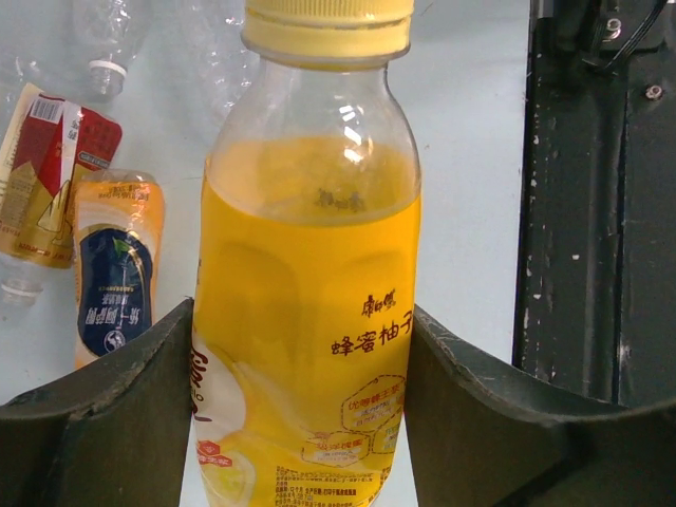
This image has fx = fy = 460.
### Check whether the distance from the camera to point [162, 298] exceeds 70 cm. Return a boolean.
False

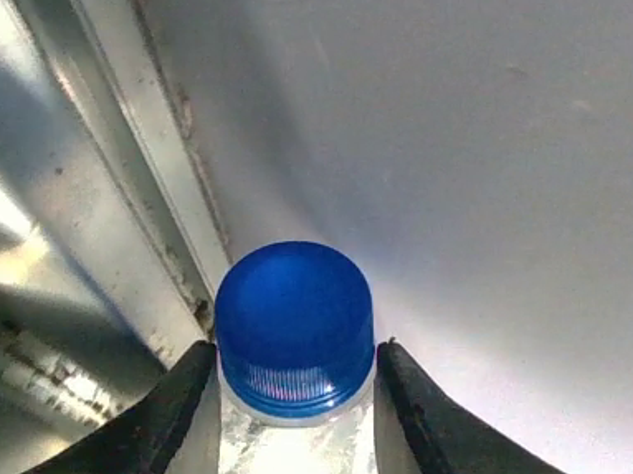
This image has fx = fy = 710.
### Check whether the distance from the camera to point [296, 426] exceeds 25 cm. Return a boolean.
False

